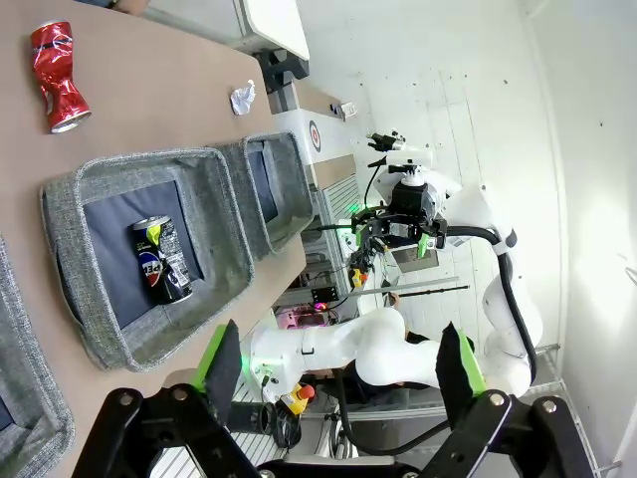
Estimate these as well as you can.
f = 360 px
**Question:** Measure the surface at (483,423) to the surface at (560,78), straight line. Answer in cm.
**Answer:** 325.4 centimeters

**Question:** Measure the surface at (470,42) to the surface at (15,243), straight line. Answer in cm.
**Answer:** 340.2 centimeters

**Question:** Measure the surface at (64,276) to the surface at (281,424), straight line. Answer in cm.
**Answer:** 84.2 centimeters

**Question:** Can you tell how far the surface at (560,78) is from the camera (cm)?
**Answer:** 229.7 centimeters

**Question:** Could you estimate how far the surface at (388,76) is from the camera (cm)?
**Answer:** 298.2 centimeters

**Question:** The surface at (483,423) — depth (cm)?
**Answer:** 8.4 centimeters

